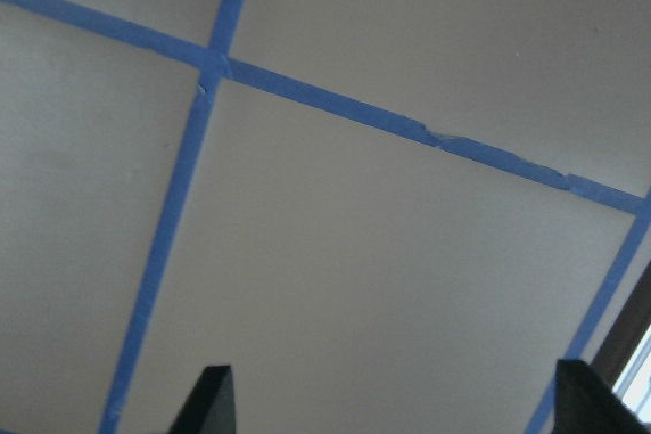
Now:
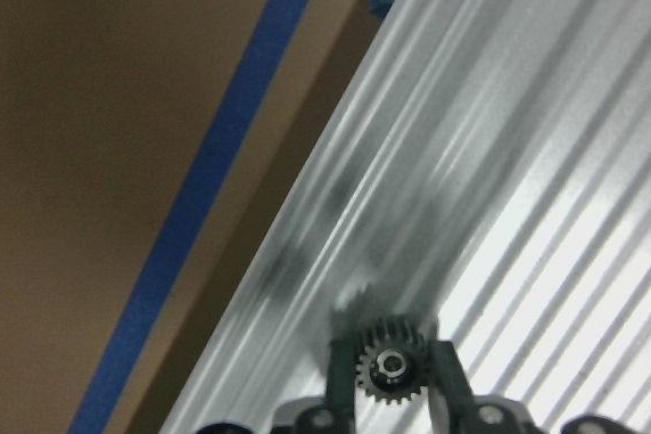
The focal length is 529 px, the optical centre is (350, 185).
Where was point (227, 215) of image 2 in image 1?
[604, 330]
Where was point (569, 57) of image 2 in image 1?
out of view
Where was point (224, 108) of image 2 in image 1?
[606, 282]
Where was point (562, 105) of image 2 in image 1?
out of view
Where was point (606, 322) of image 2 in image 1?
out of view
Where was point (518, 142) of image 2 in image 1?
out of view
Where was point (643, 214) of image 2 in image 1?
out of view
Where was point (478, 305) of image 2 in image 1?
out of view
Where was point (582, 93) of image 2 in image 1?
out of view
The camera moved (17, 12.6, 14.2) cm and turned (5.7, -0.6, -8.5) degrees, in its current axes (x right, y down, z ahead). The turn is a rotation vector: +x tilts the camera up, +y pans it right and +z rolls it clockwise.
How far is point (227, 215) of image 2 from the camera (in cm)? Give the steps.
In image 1: (604, 330)
Lens distortion: small
Corrected for the turn = (604, 330) rotated by (-5.7, 0.6, 8.5) degrees = (591, 428)
Parallax in x = 591 − 227 = 364 px
Pixels from centre = 591 − 350 = 241 px
Depth = (focal length × move right − pixels from centre × move ahead) / parallax = (529 × 17 − 241 × 14.2) / 364 = (8993 − 3422.2) / 364 = 5570.8 / 364 = 15.3 cm
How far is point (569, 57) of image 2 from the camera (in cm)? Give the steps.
In image 1: out of view, so can't triangulate
Estimated depth ≈ 14.5 cm
